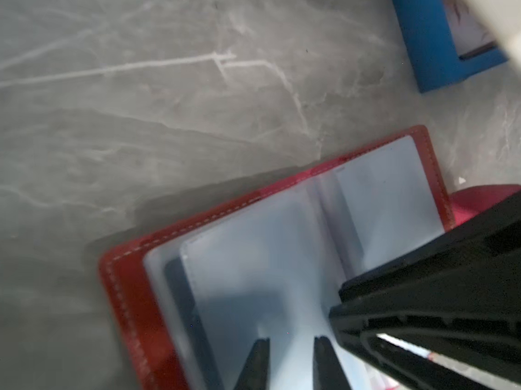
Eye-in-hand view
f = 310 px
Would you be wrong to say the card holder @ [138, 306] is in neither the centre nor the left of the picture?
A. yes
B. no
A.
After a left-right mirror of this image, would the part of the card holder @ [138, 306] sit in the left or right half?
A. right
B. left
A.
